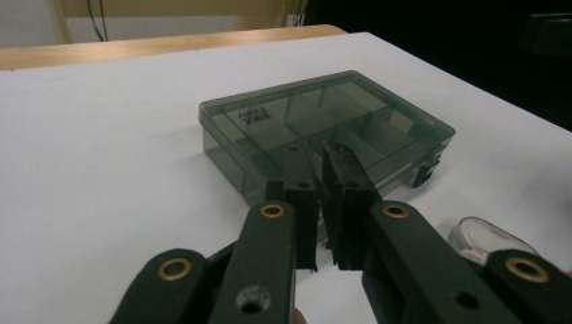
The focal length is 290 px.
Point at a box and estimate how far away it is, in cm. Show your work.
Location: (336, 107)
Endpoints: (204, 144), (450, 127)
Size in the image = sqrt((450 - 204)^2 + (144 - 127)^2) = 247 px
Real size ≈ 22.6 cm
Distance = focal length * real size / size in the image = 290 * 22.6 / 247 = 26.5 cm
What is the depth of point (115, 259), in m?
0.173
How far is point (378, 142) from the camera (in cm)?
24.7
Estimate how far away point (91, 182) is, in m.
0.210
